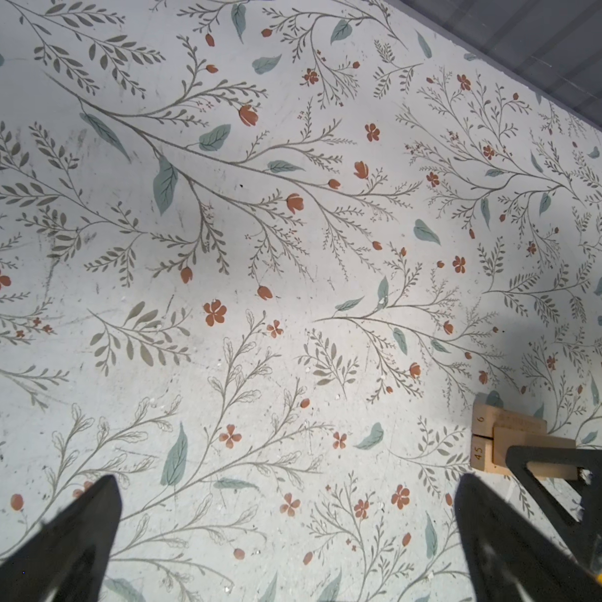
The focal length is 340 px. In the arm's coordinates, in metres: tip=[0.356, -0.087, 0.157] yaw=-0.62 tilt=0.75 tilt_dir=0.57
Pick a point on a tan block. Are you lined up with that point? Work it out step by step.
Tan block: at (492, 417)
Going straight down, the gripper lands at: (212, 429)
Gap right in the picture ≈ 0.236 m
Gap up in the picture ≈ 0.000 m
Picture right, in the arm's axes = (cos(yaw), sin(yaw)) = (cos(-0.62), sin(-0.62)) = (0.814, -0.581)
Picture up, in the arm's axes = (-sin(yaw), cos(yaw)) = (0.581, 0.814)
Move = gap right · picture right + gap up · picture up = 0.236 · (0.814, -0.581) + 0.000 · (0.581, 0.814) = (0.192, -0.137) m
Target = tip + move = (0.356, -0.087) + (0.192, -0.137) = (0.548, -0.224) m
Length of the move = √(0.192² + (-0.137)²) = 0.236 m
Lined up (within 0.02 m)? 0.236 ≥ 0.02, so no
